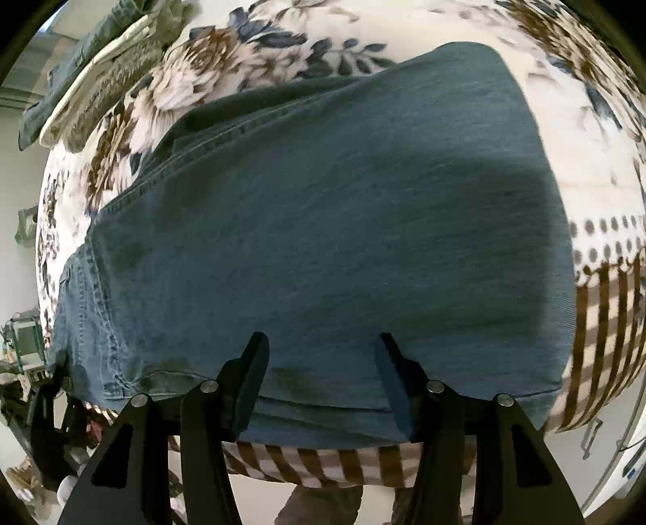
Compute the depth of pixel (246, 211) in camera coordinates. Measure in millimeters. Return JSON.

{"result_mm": 148}

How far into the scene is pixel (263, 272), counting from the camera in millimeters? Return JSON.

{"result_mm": 147}

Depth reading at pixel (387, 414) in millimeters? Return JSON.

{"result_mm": 129}

